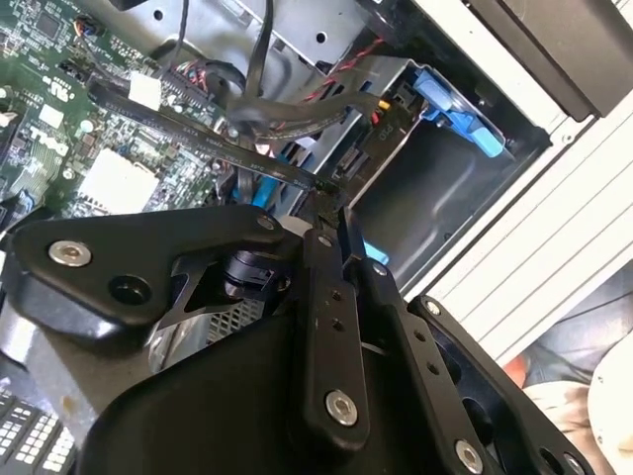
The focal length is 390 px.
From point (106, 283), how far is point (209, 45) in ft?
0.83

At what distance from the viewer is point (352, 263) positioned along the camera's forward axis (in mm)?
127

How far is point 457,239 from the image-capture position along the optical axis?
18.1 cm

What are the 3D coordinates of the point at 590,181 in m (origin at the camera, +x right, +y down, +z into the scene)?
(0.255, -0.051, 0.359)

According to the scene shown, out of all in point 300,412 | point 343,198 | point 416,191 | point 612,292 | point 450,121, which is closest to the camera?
point 300,412

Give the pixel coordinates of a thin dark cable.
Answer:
(199, 138)

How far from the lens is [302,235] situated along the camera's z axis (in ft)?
0.40

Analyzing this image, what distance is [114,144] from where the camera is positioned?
28.4 cm

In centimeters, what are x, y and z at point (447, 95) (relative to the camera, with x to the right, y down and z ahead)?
(5.2, -5.6, 15.5)

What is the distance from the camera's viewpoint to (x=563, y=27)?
0.14 metres

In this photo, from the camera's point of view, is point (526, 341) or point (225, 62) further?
point (526, 341)

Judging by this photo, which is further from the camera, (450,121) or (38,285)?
(450,121)

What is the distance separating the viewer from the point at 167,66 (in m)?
0.26

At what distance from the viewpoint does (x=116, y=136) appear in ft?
0.92

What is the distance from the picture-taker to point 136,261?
75mm

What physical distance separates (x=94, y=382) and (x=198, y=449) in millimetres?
21

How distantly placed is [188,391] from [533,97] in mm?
157

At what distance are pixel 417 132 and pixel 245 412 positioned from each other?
0.25 metres
